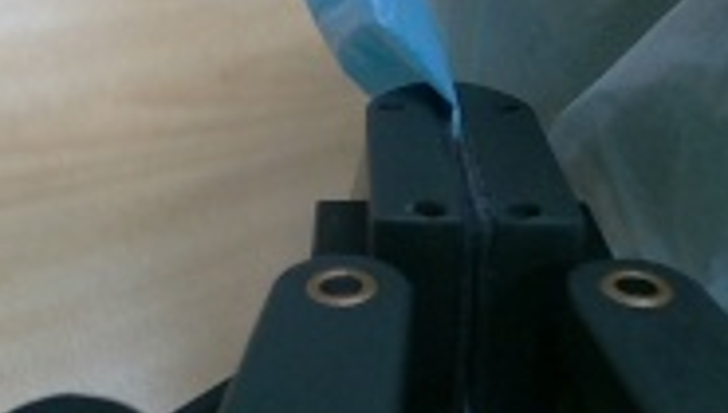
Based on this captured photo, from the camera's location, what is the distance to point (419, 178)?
0.093 meters

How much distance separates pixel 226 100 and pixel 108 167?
0.146 ft

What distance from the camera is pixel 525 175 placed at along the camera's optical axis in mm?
96

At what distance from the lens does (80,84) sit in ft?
0.827

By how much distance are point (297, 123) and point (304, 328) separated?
7.87 inches

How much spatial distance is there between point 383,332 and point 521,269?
2.2 cm

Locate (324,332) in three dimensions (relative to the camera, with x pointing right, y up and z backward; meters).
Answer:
(-0.003, -0.010, -0.070)

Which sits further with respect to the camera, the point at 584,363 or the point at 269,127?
the point at 269,127

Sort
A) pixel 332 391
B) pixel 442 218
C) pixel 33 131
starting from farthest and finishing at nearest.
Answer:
1. pixel 33 131
2. pixel 442 218
3. pixel 332 391

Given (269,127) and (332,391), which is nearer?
(332,391)

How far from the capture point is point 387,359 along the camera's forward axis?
0.220 ft

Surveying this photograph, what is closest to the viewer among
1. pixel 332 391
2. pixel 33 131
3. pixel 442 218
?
pixel 332 391

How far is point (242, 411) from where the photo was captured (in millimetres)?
62

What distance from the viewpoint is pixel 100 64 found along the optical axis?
0.259m

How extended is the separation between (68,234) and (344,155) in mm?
84

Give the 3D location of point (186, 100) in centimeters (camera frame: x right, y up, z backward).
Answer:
(-5.3, 3.2, -26.0)

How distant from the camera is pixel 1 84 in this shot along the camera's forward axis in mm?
245

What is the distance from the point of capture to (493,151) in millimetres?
102

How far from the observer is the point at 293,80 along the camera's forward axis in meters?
0.277

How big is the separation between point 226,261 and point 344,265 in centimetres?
15.6

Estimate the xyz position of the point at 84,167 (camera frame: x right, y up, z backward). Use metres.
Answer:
(-0.076, 0.011, -0.235)

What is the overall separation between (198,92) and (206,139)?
0.018 m

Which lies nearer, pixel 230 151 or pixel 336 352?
pixel 336 352
